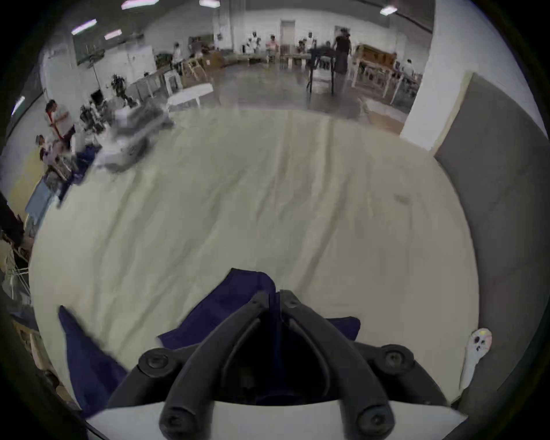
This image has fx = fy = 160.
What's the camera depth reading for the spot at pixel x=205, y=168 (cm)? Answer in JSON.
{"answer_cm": 34.2}

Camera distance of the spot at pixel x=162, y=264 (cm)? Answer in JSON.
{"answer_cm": 22.5}

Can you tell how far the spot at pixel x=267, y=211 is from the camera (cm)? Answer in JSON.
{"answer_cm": 27.8}

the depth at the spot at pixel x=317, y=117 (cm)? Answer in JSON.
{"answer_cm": 49.4}

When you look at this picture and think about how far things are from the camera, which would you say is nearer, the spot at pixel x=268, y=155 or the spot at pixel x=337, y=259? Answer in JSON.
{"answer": "spot at pixel x=337, y=259"}

